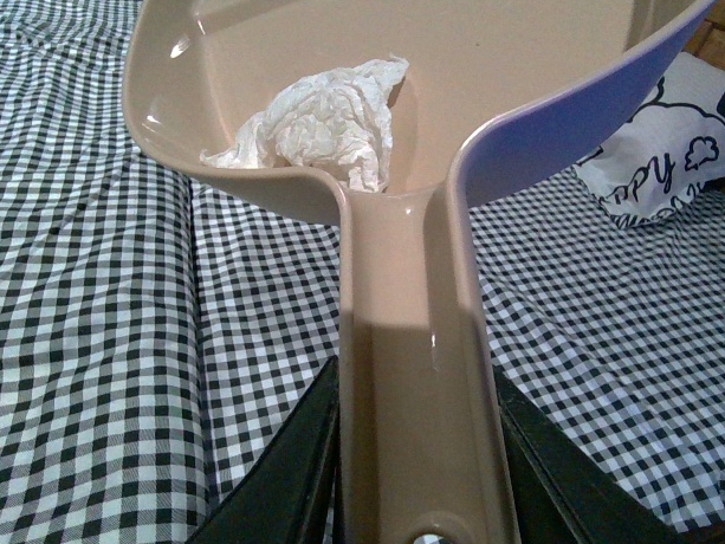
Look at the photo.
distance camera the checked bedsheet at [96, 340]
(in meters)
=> Close to 0.409 m.
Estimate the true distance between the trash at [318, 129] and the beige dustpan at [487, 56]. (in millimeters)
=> Straight line: 75 mm.
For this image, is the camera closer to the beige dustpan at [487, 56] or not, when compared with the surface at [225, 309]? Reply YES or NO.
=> YES
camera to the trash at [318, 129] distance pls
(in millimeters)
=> It's about 178 mm away.
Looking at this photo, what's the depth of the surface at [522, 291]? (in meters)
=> I'd estimate 0.633 m.
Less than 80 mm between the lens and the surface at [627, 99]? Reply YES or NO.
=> NO
